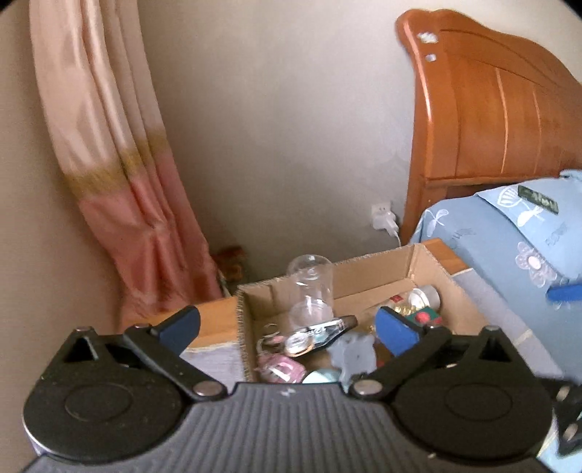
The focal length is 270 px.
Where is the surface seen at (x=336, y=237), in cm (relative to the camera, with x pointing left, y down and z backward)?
(-18.6, -2.6, -102.1)

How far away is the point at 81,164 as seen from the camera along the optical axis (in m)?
0.374

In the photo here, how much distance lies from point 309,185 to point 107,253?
2.116ft

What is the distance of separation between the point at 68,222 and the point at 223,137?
495 mm

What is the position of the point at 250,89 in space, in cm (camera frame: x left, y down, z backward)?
(10.6, -43.7, -67.0)

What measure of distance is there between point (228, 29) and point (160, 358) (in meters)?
0.794

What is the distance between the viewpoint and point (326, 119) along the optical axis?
756 millimetres

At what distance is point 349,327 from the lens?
0.272 meters

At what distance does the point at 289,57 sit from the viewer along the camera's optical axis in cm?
62.9

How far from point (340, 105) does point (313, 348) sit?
717 millimetres

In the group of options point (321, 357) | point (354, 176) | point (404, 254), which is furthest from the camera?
point (354, 176)

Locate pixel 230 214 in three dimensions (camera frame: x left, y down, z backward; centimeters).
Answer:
(19.2, -10.2, -89.7)

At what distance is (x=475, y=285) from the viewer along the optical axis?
35.6 cm

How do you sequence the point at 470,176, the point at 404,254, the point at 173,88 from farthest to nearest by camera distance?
the point at 470,176 > the point at 173,88 > the point at 404,254

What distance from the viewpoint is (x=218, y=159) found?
778 mm

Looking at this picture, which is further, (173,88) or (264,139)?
(264,139)

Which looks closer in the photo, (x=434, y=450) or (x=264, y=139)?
(x=434, y=450)

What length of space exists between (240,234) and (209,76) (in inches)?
21.32

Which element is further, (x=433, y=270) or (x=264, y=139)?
(x=264, y=139)

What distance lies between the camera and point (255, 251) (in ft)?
3.283

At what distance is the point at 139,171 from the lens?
0.442 metres

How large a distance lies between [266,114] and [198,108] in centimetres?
19.9

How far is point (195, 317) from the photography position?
4.96 inches
